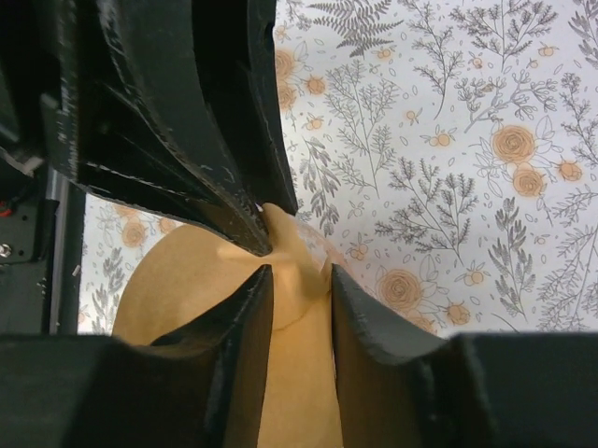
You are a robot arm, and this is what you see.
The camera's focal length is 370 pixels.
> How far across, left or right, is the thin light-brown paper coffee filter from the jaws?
left by 1.9 inches
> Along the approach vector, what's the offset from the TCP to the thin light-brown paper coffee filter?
0.5 inches
